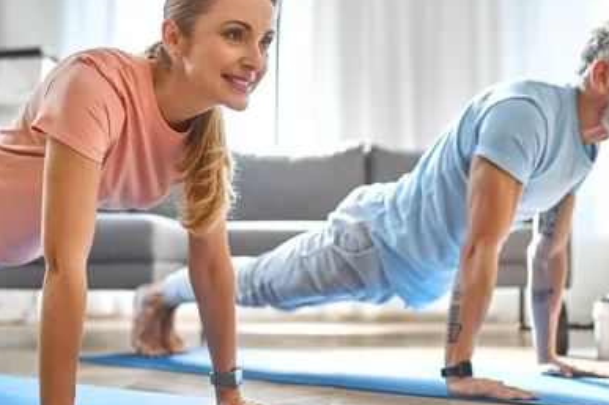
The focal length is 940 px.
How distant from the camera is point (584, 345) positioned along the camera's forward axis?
3.34m

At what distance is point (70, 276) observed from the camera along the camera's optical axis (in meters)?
1.34

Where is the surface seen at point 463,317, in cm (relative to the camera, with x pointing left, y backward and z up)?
(-33, -199, -24)

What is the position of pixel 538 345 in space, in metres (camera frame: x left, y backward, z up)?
(-0.61, -2.48, -0.37)

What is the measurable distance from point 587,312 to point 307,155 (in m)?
1.68

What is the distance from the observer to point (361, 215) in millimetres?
2444

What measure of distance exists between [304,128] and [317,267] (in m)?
2.65

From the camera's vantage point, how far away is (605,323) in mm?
2826

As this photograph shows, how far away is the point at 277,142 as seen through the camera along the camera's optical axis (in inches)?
202

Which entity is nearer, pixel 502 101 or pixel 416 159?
pixel 502 101

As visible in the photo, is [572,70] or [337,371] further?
[572,70]

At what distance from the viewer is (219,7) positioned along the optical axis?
1.46m

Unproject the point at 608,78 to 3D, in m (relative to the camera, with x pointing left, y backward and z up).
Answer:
(-0.69, -2.17, 0.28)

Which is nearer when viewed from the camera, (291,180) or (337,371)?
(337,371)

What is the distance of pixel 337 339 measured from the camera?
12.1 feet

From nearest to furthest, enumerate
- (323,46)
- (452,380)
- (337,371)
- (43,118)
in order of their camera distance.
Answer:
(43,118), (452,380), (337,371), (323,46)

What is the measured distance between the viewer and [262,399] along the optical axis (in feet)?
6.45

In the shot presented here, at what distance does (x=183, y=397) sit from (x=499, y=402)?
63 cm

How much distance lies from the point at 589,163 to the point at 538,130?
0.78 ft

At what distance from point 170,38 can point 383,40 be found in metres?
3.67

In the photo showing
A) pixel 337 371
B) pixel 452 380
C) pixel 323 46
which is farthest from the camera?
pixel 323 46

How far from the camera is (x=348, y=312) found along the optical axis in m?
4.87

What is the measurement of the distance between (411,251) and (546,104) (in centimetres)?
48
